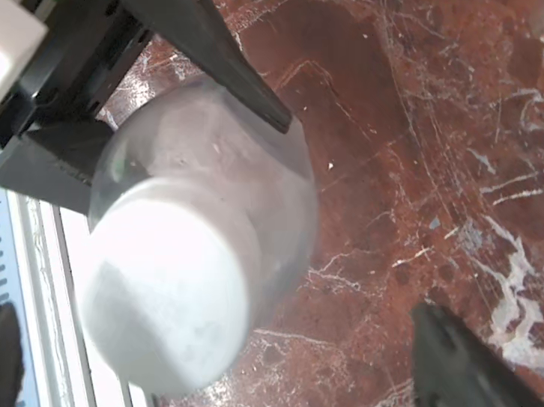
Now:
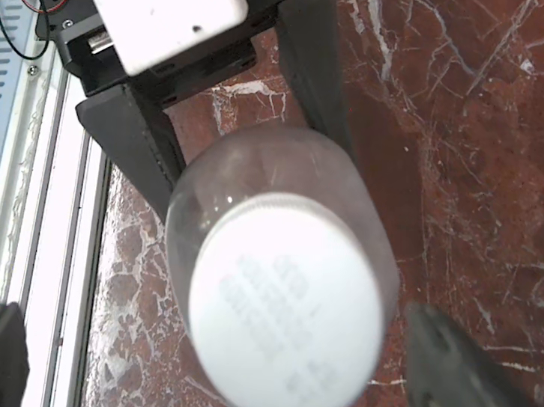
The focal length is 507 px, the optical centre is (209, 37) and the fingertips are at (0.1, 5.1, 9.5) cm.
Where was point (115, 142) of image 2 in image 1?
[35, 184]
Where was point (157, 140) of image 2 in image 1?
[75, 162]
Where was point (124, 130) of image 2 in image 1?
[39, 170]
